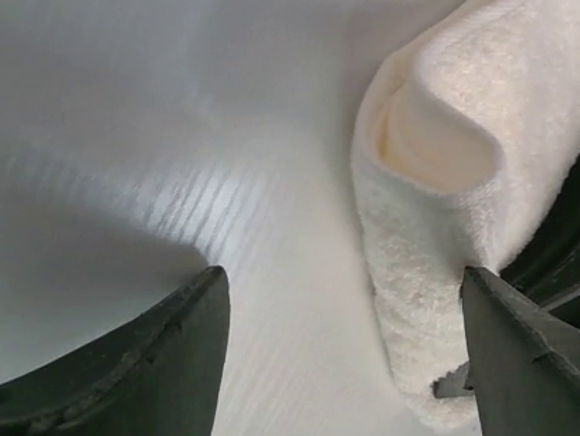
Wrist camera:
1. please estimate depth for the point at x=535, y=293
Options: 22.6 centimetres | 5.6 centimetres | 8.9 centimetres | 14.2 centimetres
22.6 centimetres
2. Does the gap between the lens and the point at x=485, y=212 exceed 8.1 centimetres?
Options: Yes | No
Yes
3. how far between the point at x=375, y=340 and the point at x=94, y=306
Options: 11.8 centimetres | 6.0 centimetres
11.8 centimetres
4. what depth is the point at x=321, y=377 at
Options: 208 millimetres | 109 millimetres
208 millimetres
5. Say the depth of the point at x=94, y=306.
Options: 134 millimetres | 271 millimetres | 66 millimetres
134 millimetres
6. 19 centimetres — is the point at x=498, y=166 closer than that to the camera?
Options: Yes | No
Yes
